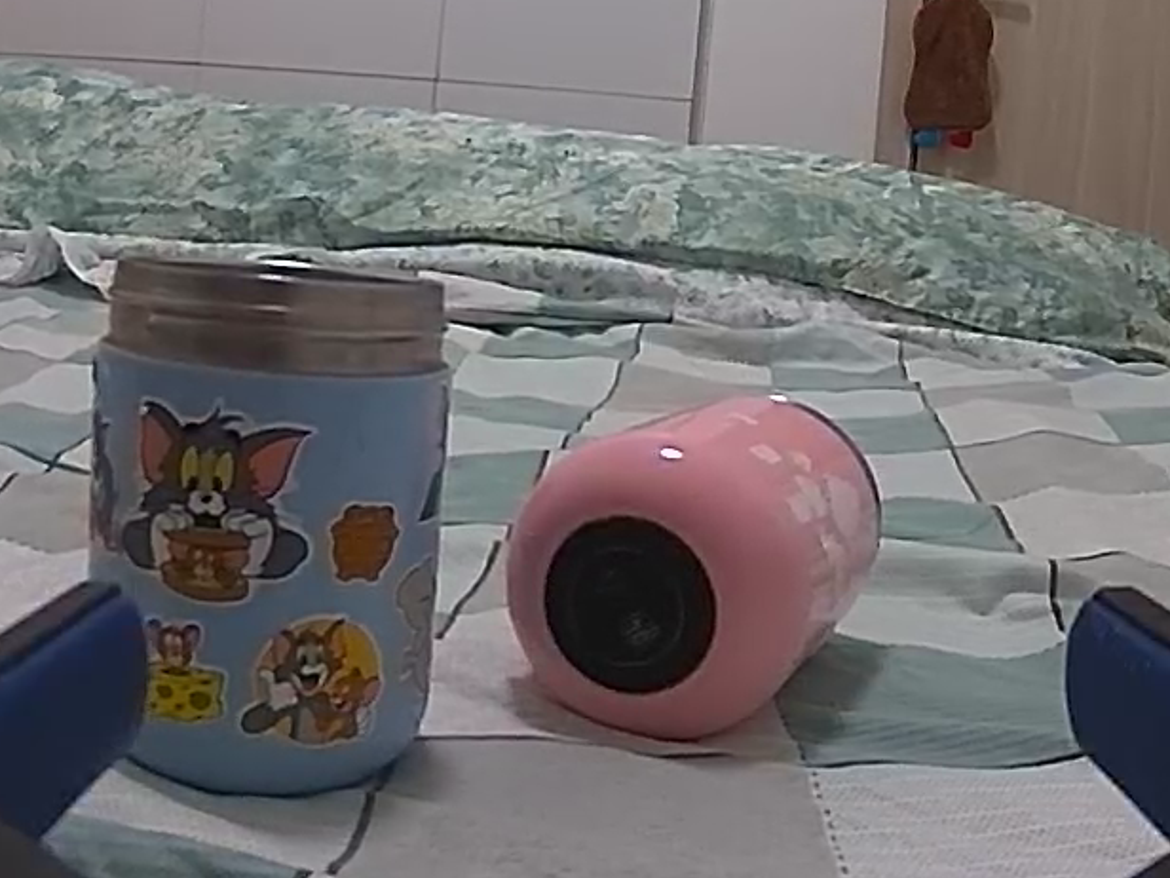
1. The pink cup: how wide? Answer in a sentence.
That'd be about 77mm.
